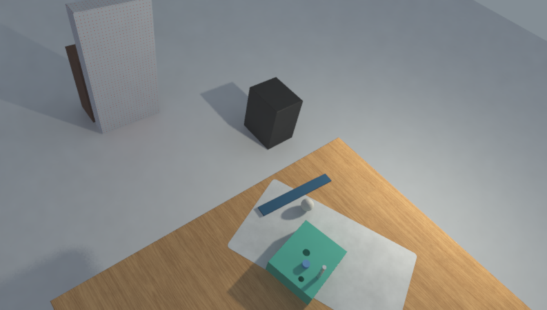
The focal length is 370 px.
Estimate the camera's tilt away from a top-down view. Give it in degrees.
42°
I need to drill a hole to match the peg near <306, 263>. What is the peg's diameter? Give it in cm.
2.1 centimetres
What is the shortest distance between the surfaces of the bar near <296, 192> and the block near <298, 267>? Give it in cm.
8.9 centimetres
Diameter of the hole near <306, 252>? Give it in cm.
2.1 centimetres
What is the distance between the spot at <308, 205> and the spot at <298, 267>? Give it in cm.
21.0 centimetres
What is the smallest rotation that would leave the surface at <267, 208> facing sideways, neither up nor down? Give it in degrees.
90°
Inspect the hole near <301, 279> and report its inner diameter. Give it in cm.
1.6 centimetres
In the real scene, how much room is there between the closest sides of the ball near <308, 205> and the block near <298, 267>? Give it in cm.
5.1 centimetres
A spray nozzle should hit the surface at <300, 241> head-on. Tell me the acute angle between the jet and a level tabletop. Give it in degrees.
90°
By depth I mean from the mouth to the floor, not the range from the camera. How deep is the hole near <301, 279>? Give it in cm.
2.7 centimetres
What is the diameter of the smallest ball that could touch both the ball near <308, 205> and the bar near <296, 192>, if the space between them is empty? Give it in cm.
2.3 centimetres
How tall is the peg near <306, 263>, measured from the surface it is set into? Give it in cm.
1.2 centimetres
